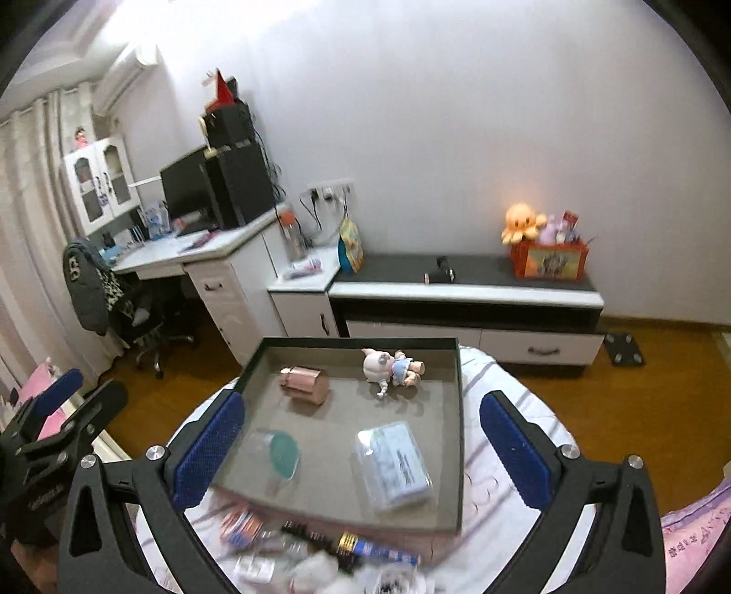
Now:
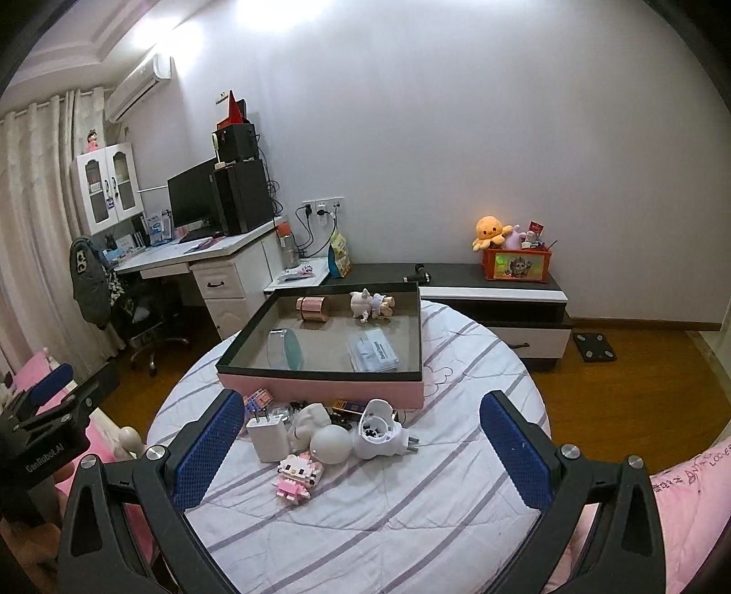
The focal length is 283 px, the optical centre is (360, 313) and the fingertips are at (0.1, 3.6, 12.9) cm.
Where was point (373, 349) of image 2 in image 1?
[394, 460]
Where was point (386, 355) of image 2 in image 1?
[413, 477]
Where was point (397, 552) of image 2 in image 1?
out of view
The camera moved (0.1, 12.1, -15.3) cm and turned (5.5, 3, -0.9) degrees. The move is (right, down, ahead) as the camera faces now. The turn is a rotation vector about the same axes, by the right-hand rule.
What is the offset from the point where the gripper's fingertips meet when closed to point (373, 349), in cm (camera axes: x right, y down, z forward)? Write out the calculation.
Match in image 1: (394, 460)
Lens distortion: too large to triangulate
Estimated depth ≈ 38.6 cm
Right of the camera = (x - centre x) · depth / focal length = (373 - 360) · 38.6 / 283 = 1.8 cm
Down from the camera = (y - centre y) · depth / focal length = (349 - 313) · 38.6 / 283 = 4.9 cm
Offset = (right, down, depth) - fingertips = (1.8, 4.9, 38.6) - (0.1, 3.6, 12.9) = (1.7, 1.3, 25.7) cm
Is that point where the fingertips would close? no
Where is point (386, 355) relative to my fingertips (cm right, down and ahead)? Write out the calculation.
Match in image 1: (413, 477)
Lens distortion: too large to triangulate
Estimated depth ≈ 37.1 cm
Right of the camera = (x - centre x) · depth / focal length = (386 - 360) · 37.1 / 283 = 3.4 cm
Down from the camera = (y - centre y) · depth / focal length = (355 - 313) · 37.1 / 283 = 5.5 cm
Offset = (right, down, depth) - fingertips = (3.4, 5.5, 37.1) - (0.1, 3.6, 12.9) = (3.3, 1.9, 24.2) cm
Is that point where the fingertips would close? no
